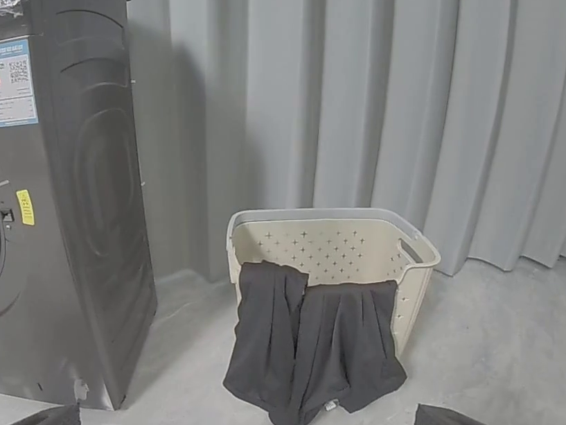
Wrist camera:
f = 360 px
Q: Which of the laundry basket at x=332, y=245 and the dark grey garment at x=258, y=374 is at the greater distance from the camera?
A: laundry basket
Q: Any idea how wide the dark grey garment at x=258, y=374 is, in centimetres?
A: 9.5
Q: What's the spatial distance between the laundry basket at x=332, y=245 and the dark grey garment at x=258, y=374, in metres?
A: 0.387
